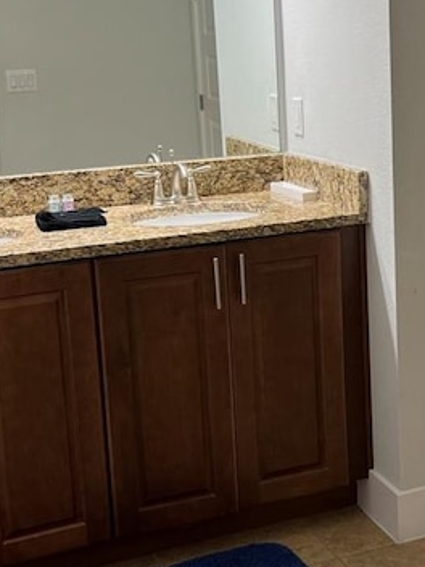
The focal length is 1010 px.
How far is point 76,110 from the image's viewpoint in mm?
2989

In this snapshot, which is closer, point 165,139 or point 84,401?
point 84,401

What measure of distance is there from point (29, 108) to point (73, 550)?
123 cm

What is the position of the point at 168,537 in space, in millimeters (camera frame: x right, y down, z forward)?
(-113, 674, 2761)

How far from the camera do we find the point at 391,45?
2.44 m

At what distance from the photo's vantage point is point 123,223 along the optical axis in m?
2.76

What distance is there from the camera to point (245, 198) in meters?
3.06

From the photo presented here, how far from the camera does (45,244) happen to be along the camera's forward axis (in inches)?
98.6

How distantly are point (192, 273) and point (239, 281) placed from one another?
129mm

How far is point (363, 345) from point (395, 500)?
0.43m

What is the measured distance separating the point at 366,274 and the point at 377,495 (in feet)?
2.06

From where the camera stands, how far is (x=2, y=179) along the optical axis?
2.94 m

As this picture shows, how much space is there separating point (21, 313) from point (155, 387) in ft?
1.30

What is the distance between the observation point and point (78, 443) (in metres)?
2.58

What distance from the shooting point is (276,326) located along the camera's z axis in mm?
2699

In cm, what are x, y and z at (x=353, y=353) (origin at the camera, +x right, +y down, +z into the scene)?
(39, 19, 280)

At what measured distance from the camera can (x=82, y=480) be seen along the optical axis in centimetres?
261

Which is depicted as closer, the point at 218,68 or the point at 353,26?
the point at 353,26

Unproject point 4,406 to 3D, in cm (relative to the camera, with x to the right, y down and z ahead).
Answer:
(-49, 29, 250)

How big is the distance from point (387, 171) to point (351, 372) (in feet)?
1.98
